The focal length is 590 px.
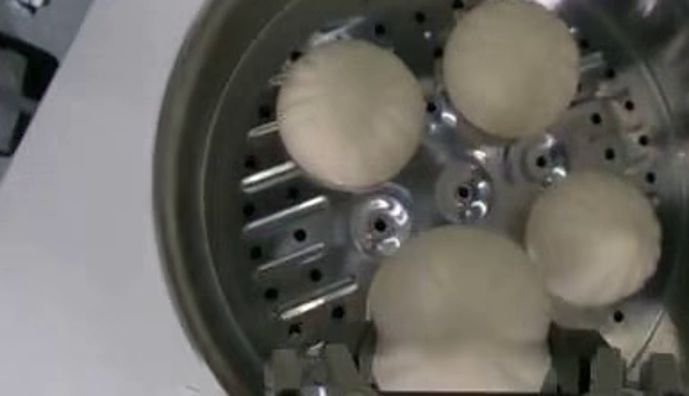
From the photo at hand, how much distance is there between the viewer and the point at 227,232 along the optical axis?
1.036 feet

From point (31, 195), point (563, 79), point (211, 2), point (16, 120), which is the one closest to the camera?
point (211, 2)

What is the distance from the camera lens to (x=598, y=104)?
333 mm

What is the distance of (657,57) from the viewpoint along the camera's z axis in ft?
1.035

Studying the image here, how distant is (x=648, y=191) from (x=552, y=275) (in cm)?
9.0

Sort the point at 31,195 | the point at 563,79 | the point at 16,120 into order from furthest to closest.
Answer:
the point at 16,120 → the point at 31,195 → the point at 563,79

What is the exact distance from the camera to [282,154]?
12.73 inches

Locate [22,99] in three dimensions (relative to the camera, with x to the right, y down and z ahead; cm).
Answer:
(-45.8, -14.3, 92.0)

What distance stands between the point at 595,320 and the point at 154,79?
1.191ft

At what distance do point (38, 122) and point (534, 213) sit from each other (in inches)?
14.47

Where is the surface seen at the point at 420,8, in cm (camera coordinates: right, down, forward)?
(4.4, -11.0, 33.6)

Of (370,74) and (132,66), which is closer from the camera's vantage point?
(370,74)

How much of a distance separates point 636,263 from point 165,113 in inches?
9.28

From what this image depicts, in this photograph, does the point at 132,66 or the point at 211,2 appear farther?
the point at 132,66

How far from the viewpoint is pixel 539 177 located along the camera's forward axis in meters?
0.328

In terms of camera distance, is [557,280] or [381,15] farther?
[381,15]

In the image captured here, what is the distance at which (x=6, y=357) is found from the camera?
0.452 m

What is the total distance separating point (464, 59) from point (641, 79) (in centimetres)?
11.7

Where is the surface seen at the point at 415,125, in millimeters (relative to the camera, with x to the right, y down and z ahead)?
(36, -36, 293)

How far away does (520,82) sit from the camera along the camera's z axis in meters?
0.297

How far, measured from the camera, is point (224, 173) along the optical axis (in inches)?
12.44

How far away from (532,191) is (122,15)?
1.124ft

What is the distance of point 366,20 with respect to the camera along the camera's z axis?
0.334 metres
